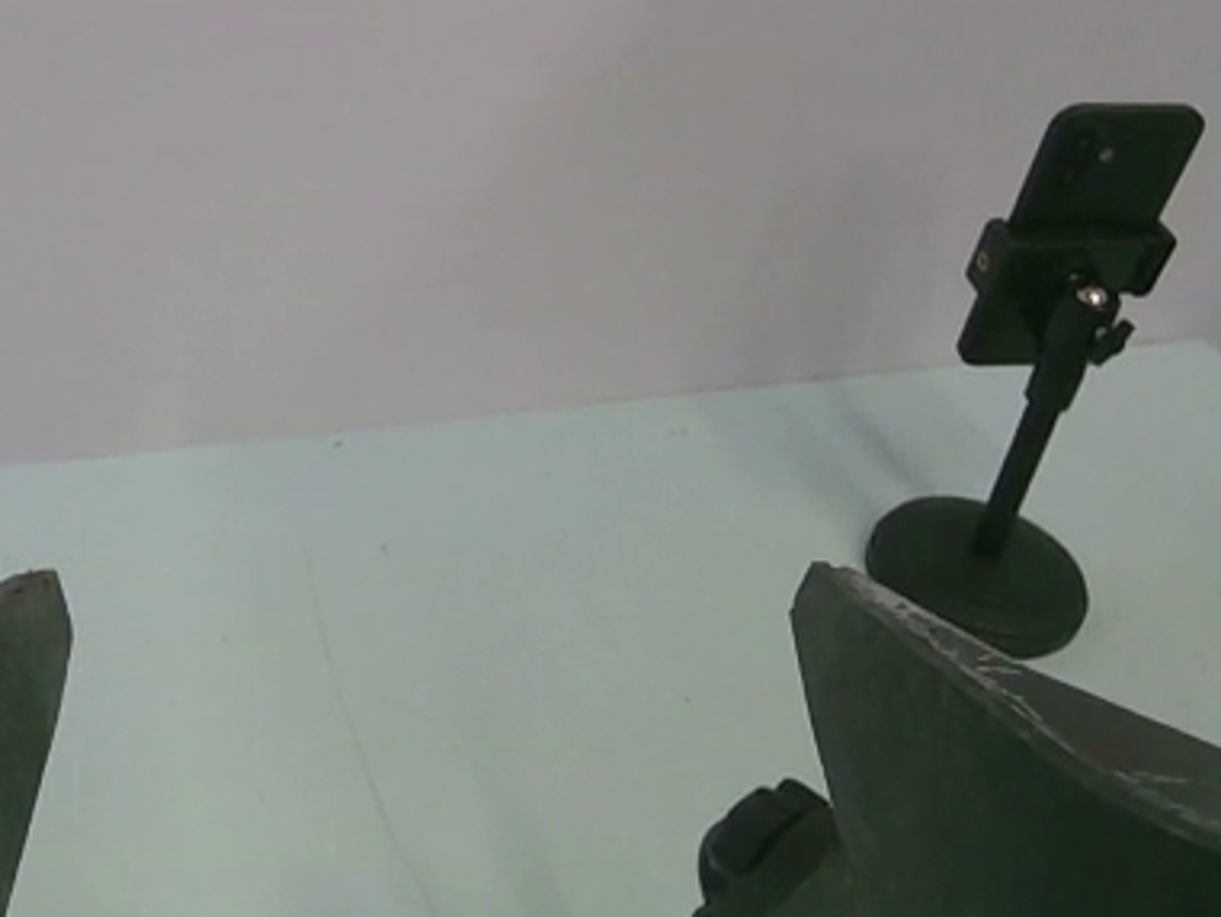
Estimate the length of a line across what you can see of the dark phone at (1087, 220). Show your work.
True size ~ 13.5 cm
Edge pixels: (1016, 364), (1145, 106)
Size in pixels = sqrt((1145 - 1016)**2 + (364 - 106)**2) = 288 px
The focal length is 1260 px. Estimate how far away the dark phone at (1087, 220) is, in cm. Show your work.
Depth = focal length * true size / size in pixels = 1260 * 13.5 / 288 = 59.1 cm
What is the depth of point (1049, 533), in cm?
70.6
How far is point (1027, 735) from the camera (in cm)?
9.0
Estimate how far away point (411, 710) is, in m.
0.573
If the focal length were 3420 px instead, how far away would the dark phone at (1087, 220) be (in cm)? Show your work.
Depth = focal length * true size / size in pixels = 3420 * 13.5 / 288 = 160.3 cm
